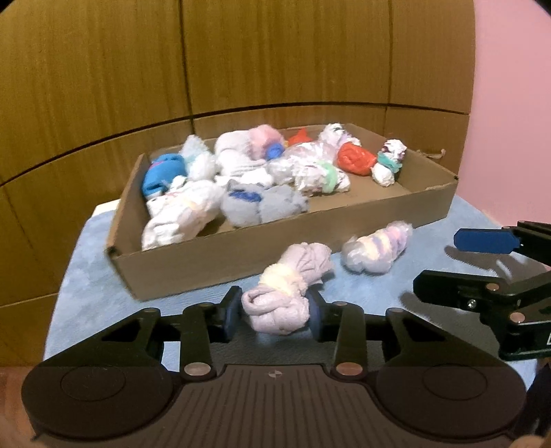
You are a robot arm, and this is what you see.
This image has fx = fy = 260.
[INFO] pixel (485, 213) camera distance: 21 in
[INFO] pixel (322, 311) camera distance: 4 in
[INFO] pixel (406, 227) camera distance: 7 in
[INFO] pixel (129, 67) camera distance: 9 in
[INFO] pixel (385, 189) camera distance: 11 in
[INFO] pixel (345, 213) camera distance: 7 in
[INFO] est. distance pixel (406, 227) to pixel (345, 213): 2 in
